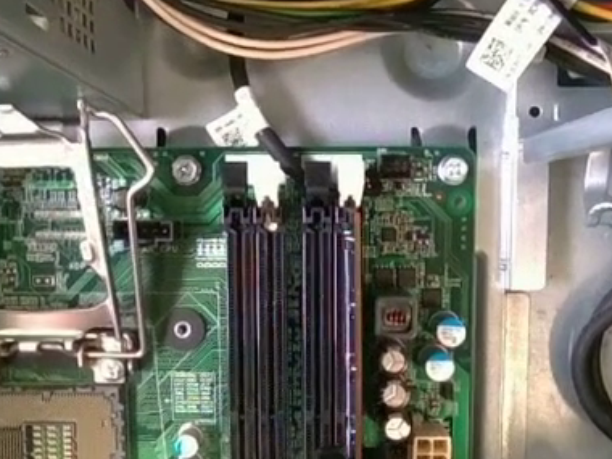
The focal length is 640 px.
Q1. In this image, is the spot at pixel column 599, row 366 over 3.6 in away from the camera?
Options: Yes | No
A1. Yes

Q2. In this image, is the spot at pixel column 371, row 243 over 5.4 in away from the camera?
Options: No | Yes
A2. Yes

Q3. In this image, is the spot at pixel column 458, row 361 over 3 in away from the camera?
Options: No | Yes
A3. Yes

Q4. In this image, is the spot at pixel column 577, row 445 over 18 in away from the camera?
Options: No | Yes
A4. No

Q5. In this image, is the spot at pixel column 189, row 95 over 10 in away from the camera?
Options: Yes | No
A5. No

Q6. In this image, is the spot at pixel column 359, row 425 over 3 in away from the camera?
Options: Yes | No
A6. Yes

